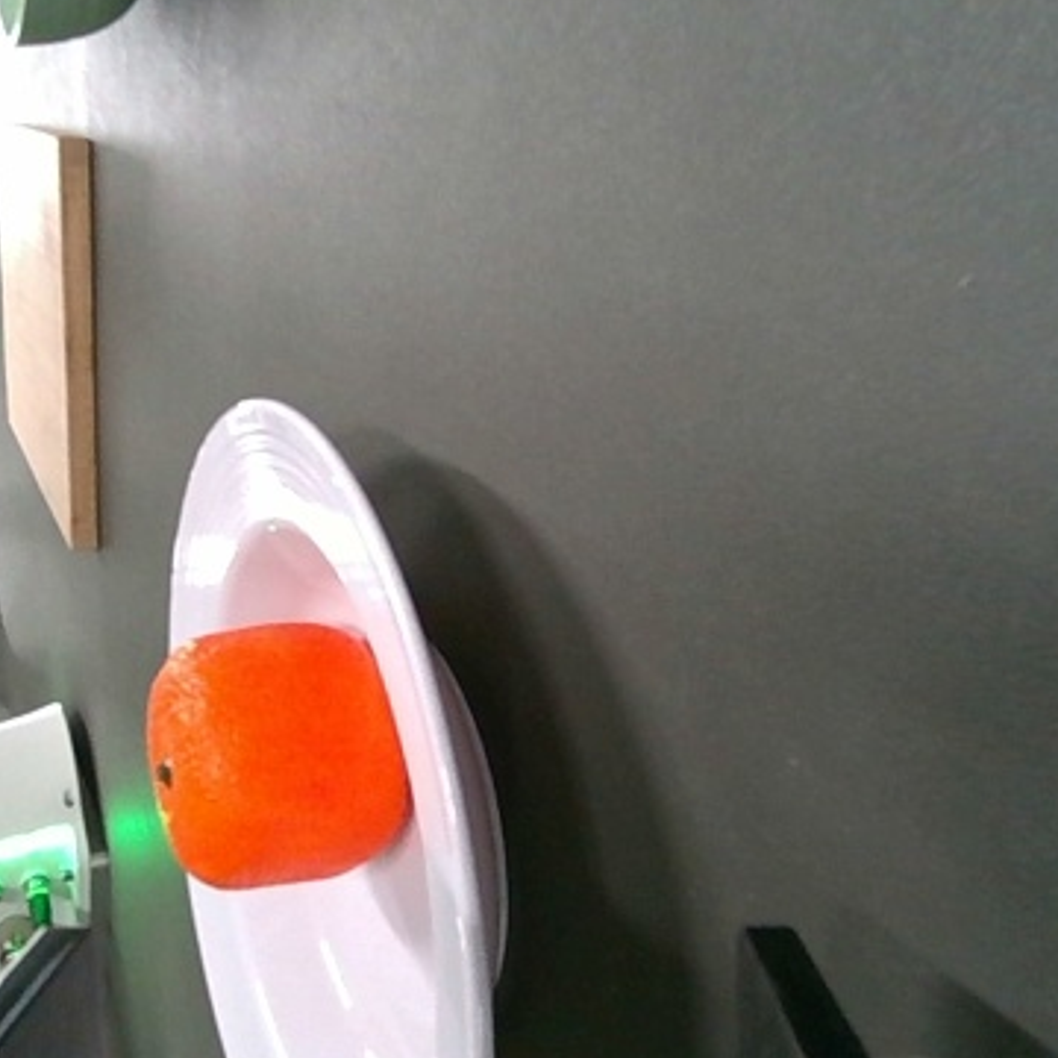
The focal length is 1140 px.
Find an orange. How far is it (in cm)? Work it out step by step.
Position in the image: (283, 750)
Edge pixels: (253, 628), (300, 879)
Apparent size = √((300 - 253)² + (879 - 628)²) = 255 px
Physical size ≈ 6.0 cm
Depth = focal length · physical size / apparent size = 1140 · 6.0 / 255 = 26.8 cm
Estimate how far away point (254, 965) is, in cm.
34.2
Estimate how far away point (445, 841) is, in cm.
18.7
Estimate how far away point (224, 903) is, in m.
0.35
